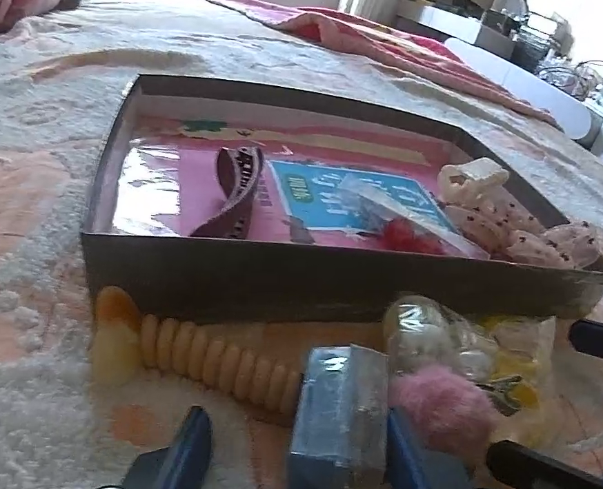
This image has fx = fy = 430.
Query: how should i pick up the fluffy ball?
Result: pinch it gently, since it looks soft and will squash easily.
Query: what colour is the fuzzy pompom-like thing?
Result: it's pink.
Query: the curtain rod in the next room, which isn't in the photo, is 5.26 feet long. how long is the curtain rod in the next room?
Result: 5.26 feet
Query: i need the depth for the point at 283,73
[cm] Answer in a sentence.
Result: Looking through the camera, the point at 283,73 is about 52.5 cm away.
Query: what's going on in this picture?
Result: a gripper is reaching toward a few small items on a fuzzy blanket, in front of a shallow open box with more bits and pieces inside.
